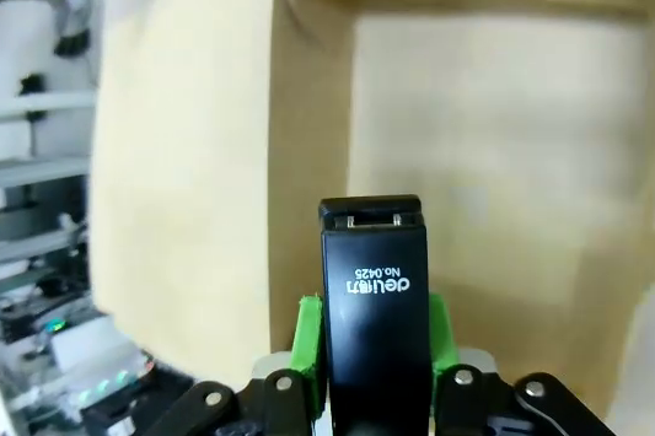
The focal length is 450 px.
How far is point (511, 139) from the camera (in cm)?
24.3
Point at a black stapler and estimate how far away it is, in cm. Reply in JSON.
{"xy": [372, 268], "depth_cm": 11.3}
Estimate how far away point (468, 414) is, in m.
0.092
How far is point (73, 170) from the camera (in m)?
1.585
